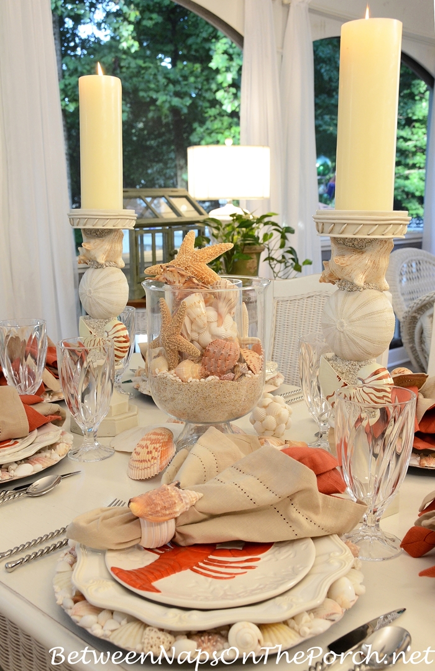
Give the depth of the crystal water glass at (375, 456) relative to the camera. Tell me briefly. Answer: Estimated at 39.1 inches.
depth check: the glass hurricane vase at (206, 351) beyond the lobster design plate at (212, 572)? (yes/no) Answer: yes
Depth check: which is nearer the camera, the beige linen napkin at (232, 500) or the coral candlestick holder at (106, 294)? Answer in a sentence. Answer: The closer one is the beige linen napkin.
If I drew a straight line from the glass hurricane vase at (206, 351) to the lobster design plate at (212, 572), how long would it be? Answer in a sentence. Answer: The distance is about 13.9 inches.
The white dinner plate at (205, 620) is it farther from camera than pixel (184, 360)? (yes/no) Answer: no
distance from camera to pixel (132, 517)? Answer in a sentence. Answer: It's roughly 37.8 inches from the lens.
